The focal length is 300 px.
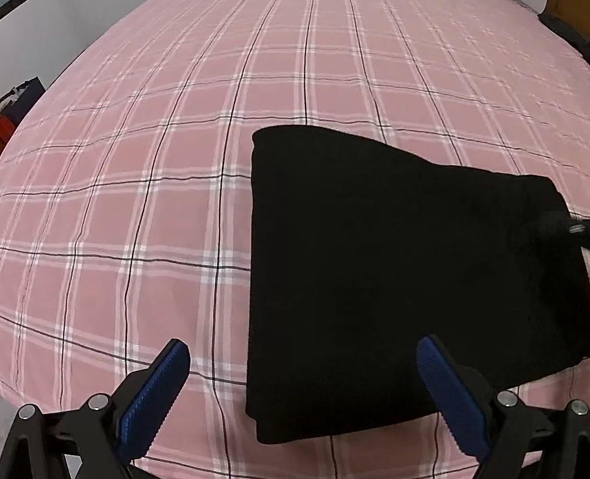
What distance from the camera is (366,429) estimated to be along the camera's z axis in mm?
176

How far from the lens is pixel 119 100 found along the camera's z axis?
0.38 metres

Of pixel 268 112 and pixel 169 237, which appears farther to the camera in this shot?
pixel 268 112

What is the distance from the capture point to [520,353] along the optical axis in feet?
0.60

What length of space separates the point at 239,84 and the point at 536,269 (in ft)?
1.36

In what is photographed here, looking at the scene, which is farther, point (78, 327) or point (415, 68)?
point (415, 68)

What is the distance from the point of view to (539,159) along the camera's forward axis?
0.29 m

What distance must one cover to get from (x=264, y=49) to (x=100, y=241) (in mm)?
373

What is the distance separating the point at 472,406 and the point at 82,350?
0.29 metres

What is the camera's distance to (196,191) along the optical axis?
0.28 m

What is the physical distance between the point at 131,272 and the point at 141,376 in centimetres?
19.0

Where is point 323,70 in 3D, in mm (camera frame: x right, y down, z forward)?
(38, -238, 369)

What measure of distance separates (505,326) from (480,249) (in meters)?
0.07

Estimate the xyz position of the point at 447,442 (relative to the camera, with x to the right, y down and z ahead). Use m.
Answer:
(0.118, 0.156, 0.167)

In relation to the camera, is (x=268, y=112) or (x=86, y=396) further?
(x=268, y=112)

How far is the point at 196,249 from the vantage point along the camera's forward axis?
0.25 metres

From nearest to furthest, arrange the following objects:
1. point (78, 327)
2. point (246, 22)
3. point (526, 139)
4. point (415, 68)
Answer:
point (78, 327) → point (526, 139) → point (415, 68) → point (246, 22)

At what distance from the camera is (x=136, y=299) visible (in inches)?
9.04

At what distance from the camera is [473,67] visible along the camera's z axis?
0.39 meters

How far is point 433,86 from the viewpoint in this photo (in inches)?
13.90

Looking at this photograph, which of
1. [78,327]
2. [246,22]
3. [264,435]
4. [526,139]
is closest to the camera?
[264,435]

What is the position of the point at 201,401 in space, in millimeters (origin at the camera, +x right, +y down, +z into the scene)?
(-72, 121, 192)
